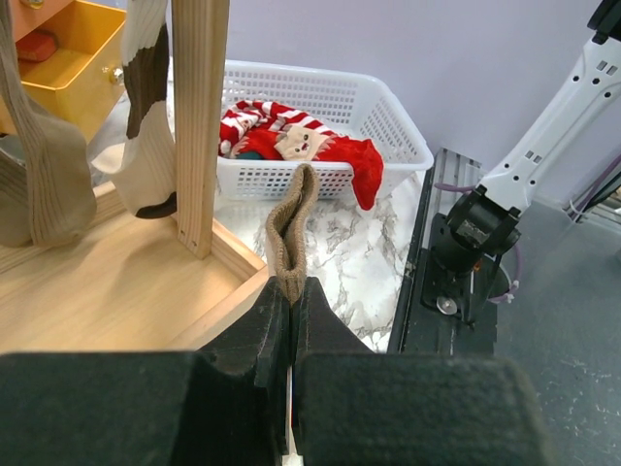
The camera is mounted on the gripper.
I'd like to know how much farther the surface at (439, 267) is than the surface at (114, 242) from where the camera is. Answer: Around 99 mm.
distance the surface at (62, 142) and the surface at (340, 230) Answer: Around 372 mm.
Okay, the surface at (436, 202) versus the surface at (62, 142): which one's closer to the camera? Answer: The surface at (62, 142).
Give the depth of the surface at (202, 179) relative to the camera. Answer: Around 385 mm.
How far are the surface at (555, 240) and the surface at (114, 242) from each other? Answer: Around 734 mm.
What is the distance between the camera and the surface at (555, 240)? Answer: Around 699 mm.
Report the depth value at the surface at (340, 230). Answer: Around 590 mm.
